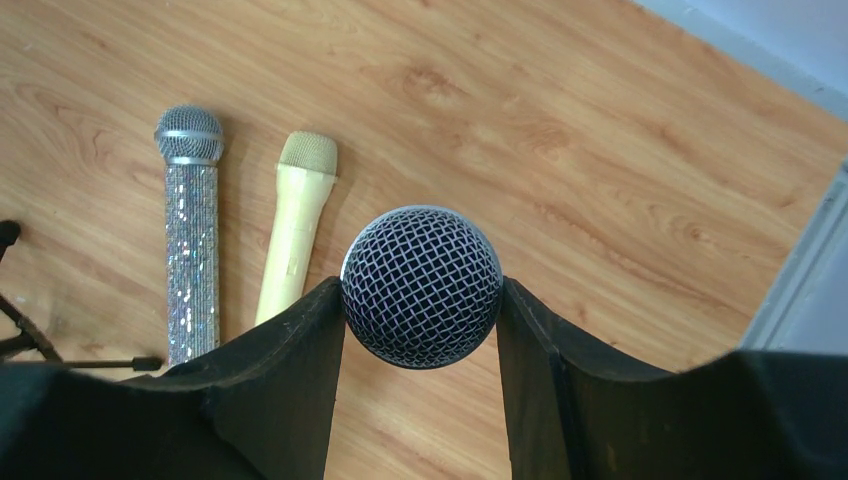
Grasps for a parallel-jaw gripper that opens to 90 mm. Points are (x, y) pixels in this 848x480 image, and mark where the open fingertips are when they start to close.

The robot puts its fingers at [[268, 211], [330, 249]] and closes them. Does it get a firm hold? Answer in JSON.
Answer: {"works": true}

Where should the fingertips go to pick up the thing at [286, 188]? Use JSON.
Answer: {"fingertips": [[267, 219], [333, 230]]}

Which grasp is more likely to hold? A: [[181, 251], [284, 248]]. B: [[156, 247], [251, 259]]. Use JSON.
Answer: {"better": "B", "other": "blocked"}

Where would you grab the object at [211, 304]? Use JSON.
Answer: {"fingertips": [[160, 225], [244, 227]]}

